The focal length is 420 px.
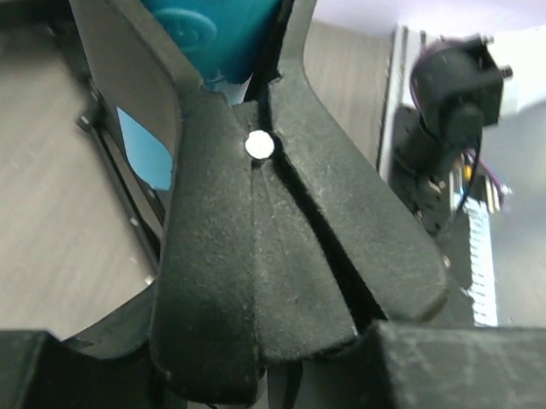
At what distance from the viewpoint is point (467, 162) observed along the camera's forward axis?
1.749 ft

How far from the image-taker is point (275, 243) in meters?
0.061

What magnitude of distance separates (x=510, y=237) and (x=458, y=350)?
0.517 metres

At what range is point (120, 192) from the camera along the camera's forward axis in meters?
0.421

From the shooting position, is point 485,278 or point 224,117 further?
point 485,278

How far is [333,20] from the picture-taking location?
2.321ft

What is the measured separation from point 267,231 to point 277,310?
0.012m

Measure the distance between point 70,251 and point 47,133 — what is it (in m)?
0.160

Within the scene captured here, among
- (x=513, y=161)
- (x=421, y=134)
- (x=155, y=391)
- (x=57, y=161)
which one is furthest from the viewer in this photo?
(x=513, y=161)

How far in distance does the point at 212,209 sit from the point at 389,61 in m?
0.660

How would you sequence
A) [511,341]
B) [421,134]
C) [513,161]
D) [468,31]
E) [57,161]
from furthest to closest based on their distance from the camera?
[468,31] > [513,161] > [421,134] > [57,161] > [511,341]

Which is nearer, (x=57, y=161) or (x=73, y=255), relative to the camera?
(x=73, y=255)

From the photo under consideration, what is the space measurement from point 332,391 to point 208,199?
0.098 ft

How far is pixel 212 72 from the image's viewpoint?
0.289 ft

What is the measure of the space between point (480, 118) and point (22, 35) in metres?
0.566

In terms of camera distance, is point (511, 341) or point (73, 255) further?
point (73, 255)

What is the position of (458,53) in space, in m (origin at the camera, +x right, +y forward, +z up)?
(0.174, 0.418, 0.143)

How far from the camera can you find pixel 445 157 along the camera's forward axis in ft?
1.540

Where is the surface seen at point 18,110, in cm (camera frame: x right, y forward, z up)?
(-29.7, 46.6, 10.9)

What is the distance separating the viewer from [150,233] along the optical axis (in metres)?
0.395

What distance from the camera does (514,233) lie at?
492mm

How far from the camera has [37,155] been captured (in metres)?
0.434

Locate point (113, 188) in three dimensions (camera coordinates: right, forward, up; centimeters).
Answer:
(-16.7, 42.8, 1.6)
